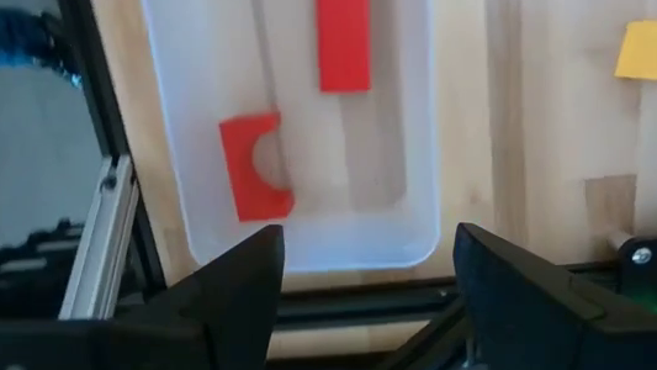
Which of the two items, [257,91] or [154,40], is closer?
[154,40]

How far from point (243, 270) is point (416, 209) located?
204 mm

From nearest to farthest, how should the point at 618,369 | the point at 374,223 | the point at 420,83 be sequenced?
1. the point at 618,369
2. the point at 420,83
3. the point at 374,223

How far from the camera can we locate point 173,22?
0.240 metres

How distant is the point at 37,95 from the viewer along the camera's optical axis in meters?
0.989

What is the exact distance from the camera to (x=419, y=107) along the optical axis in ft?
0.818

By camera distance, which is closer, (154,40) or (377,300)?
(154,40)

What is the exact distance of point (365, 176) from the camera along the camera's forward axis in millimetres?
265

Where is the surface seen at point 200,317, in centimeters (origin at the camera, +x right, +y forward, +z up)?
(-1.9, 6.1, -2.0)

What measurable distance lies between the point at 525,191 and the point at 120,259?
0.852 feet

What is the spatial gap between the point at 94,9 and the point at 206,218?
0.501ft

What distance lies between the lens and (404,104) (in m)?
0.249

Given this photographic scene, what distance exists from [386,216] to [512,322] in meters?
0.193

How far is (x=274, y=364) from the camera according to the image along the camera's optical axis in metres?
0.312

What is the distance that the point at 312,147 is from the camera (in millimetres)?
261

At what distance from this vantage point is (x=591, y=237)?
26.3 centimetres

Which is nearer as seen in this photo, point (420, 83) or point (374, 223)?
point (420, 83)

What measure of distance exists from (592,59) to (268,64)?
0.636 ft

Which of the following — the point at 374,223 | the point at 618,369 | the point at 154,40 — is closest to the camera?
the point at 618,369

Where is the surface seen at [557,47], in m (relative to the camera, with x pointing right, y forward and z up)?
(0.135, 0.232, 0.081)

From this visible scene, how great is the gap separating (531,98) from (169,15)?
22.6 centimetres

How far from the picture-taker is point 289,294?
0.295 m

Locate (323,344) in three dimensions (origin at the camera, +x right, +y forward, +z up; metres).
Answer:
(-0.004, 0.303, -0.119)
